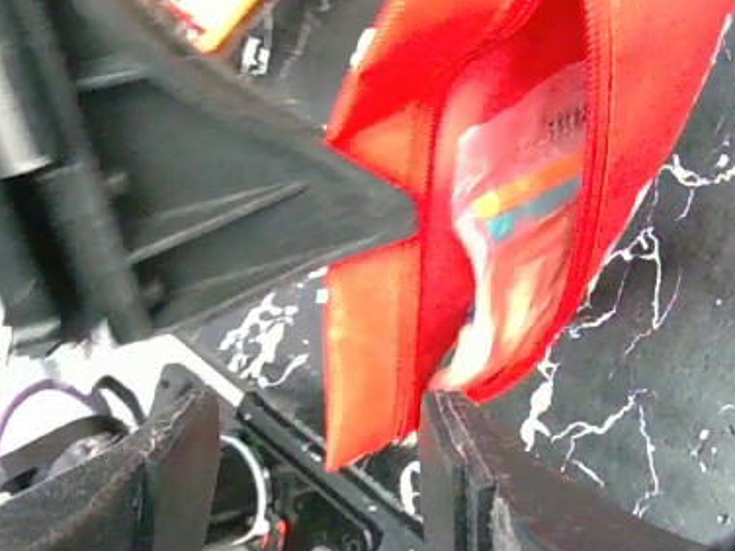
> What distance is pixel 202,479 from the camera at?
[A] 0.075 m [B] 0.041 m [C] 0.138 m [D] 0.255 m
[C] 0.138 m
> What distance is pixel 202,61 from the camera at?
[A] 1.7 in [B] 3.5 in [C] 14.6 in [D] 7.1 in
[D] 7.1 in
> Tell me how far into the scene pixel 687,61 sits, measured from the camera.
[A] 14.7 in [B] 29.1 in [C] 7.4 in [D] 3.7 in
[C] 7.4 in
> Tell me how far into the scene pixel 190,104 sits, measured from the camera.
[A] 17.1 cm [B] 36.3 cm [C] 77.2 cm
[A] 17.1 cm
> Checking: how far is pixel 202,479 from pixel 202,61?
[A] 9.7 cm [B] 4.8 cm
[A] 9.7 cm
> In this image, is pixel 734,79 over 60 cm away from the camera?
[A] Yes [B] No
[B] No
